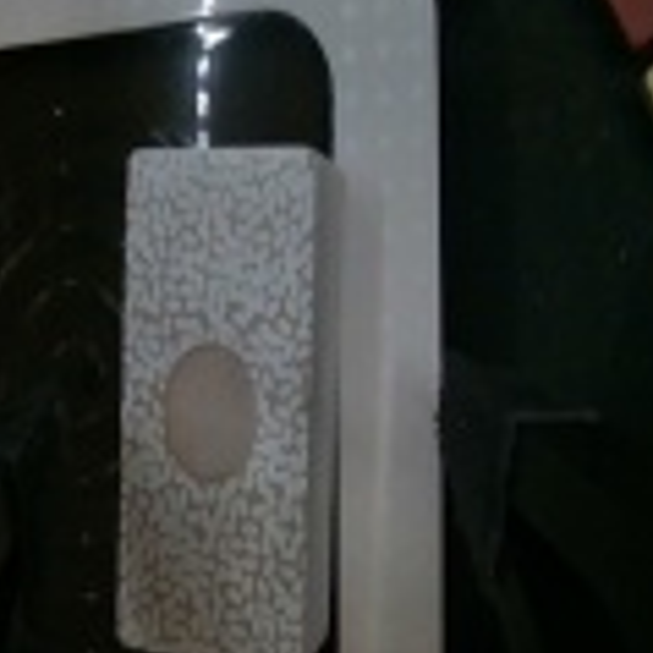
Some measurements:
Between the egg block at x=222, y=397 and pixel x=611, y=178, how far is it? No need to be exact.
9 cm or so.
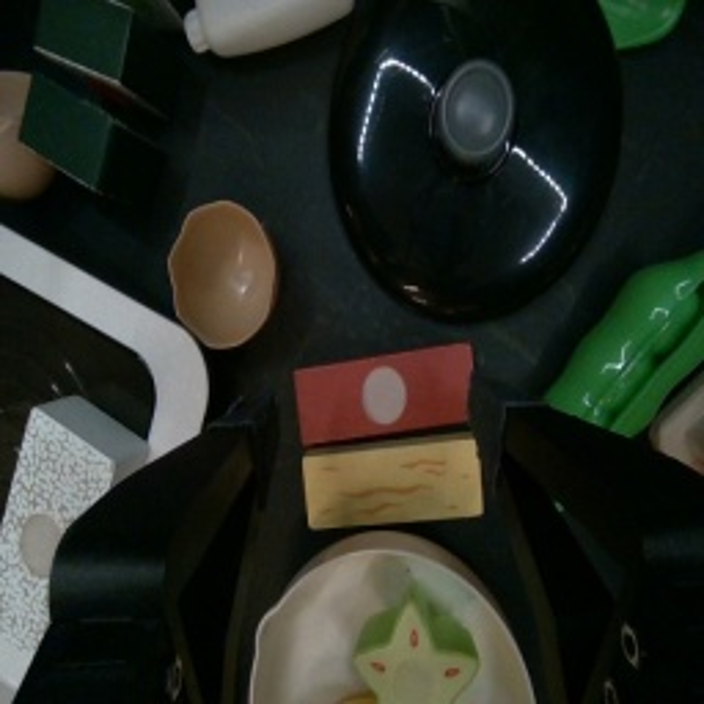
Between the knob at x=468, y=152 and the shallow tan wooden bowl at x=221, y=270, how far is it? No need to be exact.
11 cm or so.
